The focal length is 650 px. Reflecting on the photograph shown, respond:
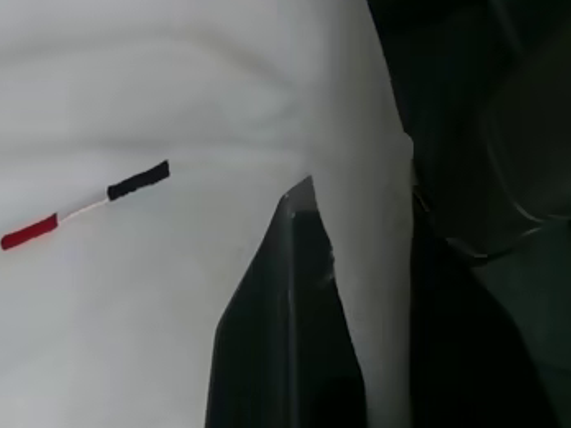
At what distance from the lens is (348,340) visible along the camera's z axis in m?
0.066

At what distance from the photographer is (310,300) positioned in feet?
0.219

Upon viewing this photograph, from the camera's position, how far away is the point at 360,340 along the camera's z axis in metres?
0.066

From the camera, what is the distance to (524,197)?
0.438 m

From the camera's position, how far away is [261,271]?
0.072 metres
